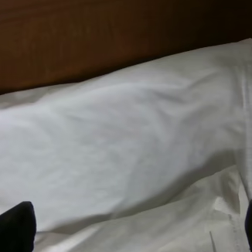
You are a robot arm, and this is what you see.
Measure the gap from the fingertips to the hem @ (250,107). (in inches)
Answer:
roughly 6.8 in
